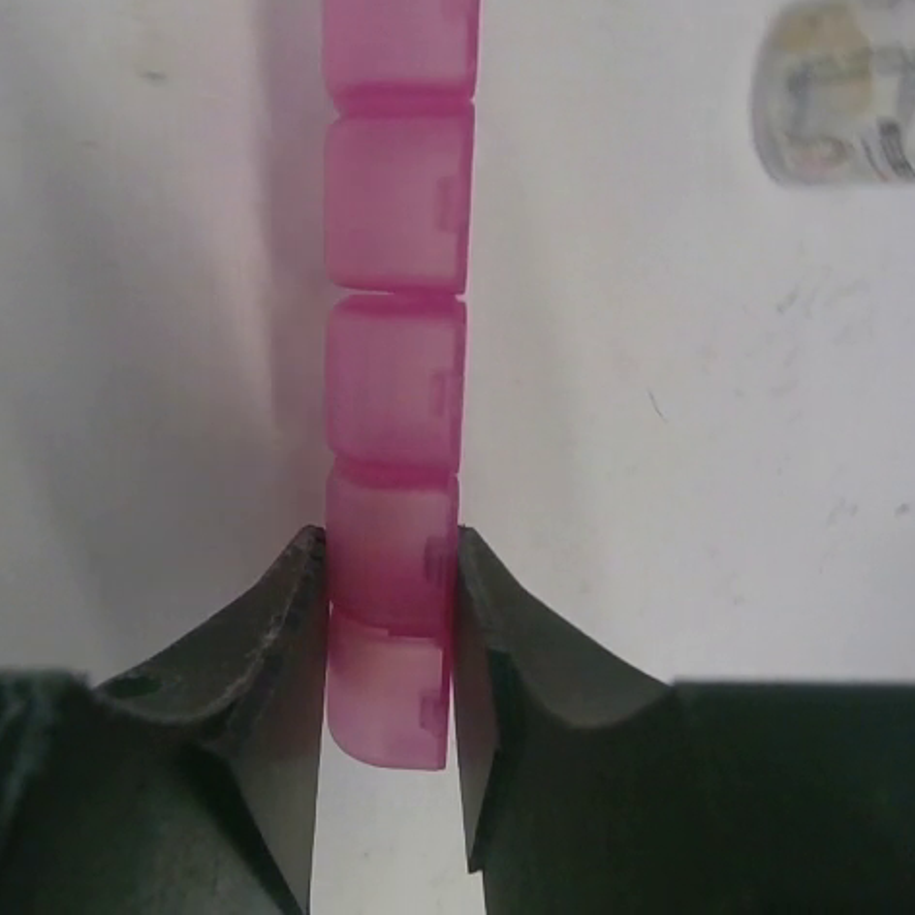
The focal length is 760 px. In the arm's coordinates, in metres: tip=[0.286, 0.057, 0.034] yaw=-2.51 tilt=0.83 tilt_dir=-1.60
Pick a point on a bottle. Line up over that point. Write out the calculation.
Bottle: at (884, 82)
Where the gripper would land: (343, 517)
Offset right in the picture ≈ 0.132 m
Offset up in the picture ≈ 0.098 m
Picture right, in the arm's axes = (cos(yaw), sin(yaw)) = (cos(-2.51), sin(-2.51)) = (-0.807, -0.590)
Picture up, in the arm's axes = (-sin(yaw), cos(yaw)) = (0.590, -0.807)
Move = offset right × picture right + offset up × picture up = 0.132 × (-0.807, -0.590) + 0.098 × (0.590, -0.807) = (-0.049, -0.157) m
New position = tip + move = (0.286, 0.057) + (-0.049, -0.157) = (0.237, -0.100) m
Length of the move = √((-0.049)² + (-0.157)²) = 0.164 m
Already lined up (within 0.02 m)? 0.164 ≥ 0.02, so no
